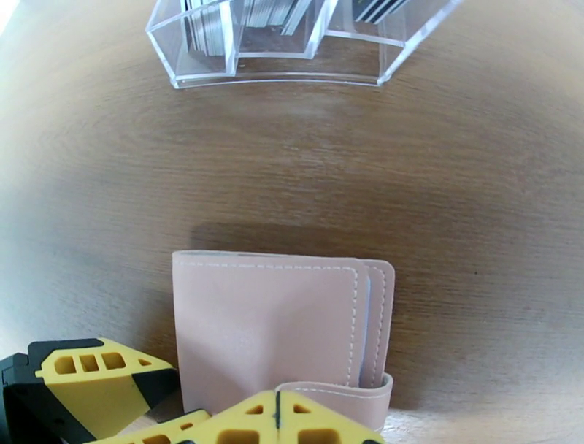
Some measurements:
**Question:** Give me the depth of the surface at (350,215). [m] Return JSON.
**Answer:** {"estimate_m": 0.110}

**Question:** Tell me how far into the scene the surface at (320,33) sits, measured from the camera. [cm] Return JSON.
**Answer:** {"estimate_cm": 8.1}

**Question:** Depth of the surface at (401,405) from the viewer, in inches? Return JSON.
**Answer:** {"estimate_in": 4.2}

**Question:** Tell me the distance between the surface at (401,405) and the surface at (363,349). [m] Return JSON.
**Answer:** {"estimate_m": 0.038}

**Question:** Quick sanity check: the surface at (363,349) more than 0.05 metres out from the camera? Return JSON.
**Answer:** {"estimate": true}

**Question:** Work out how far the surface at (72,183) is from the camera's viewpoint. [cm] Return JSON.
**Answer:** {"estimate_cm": 14.5}

